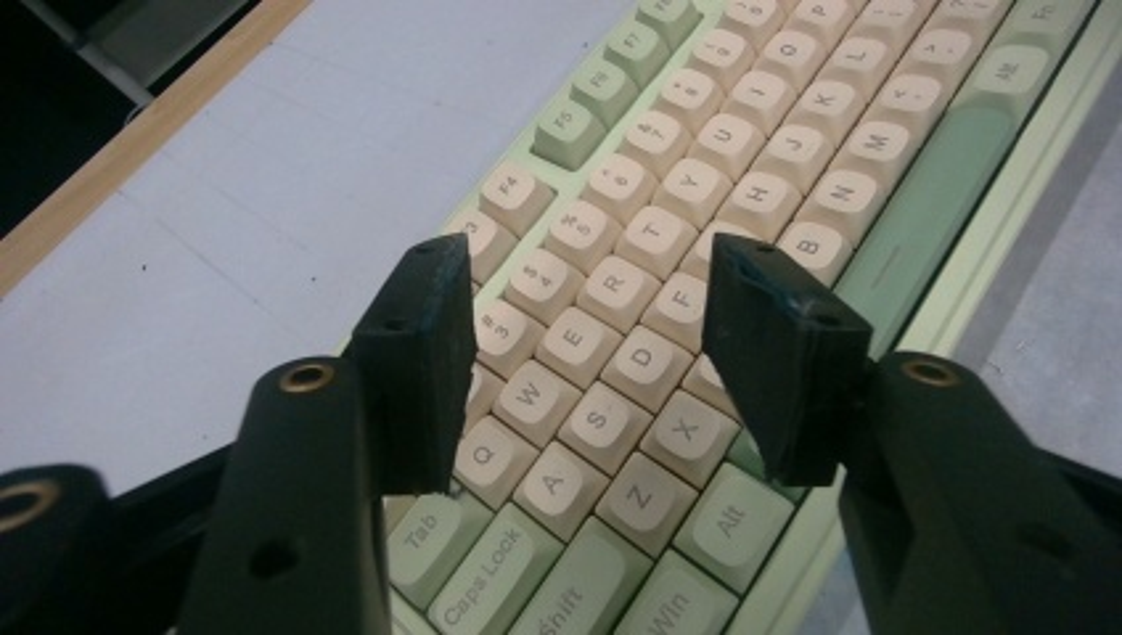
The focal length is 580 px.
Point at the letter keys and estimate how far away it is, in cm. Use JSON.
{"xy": [623, 284], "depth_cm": 15.5}
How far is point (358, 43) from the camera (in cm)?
31.1
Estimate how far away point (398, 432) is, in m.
0.080
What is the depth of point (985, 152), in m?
0.145
